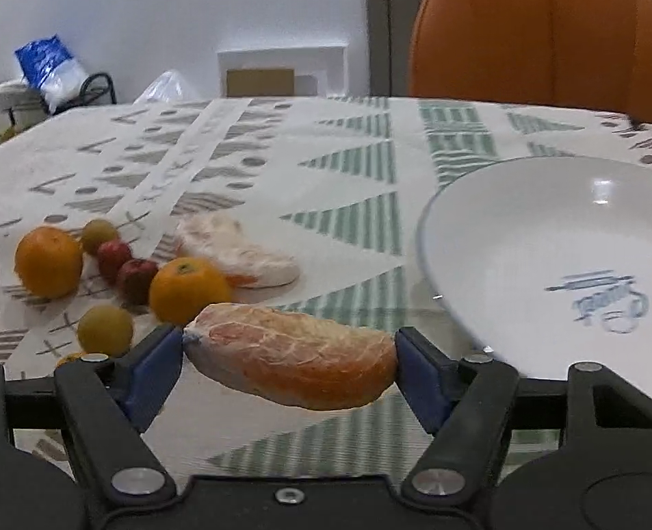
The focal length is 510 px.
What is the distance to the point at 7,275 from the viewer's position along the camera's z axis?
0.919ft

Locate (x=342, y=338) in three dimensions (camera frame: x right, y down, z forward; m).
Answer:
(0.004, 0.019, 0.134)

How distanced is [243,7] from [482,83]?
1.200 m

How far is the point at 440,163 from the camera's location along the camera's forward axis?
14.43 inches

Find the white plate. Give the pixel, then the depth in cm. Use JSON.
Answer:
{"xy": [611, 198], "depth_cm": 27.7}

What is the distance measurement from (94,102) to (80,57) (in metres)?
0.217

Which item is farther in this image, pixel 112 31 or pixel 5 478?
pixel 112 31

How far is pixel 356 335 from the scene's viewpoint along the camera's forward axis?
0.448 feet

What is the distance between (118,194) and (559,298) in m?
0.302

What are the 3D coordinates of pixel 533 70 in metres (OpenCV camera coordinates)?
(0.318, -0.283, 0.684)

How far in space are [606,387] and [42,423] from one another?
103 millimetres

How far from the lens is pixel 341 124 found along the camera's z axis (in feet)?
1.440

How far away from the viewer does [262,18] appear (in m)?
1.577

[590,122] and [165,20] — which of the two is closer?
[590,122]

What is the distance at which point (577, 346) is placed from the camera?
21.1 cm

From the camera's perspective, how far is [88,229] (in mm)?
280

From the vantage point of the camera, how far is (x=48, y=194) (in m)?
0.361

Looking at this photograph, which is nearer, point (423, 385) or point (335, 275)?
point (423, 385)
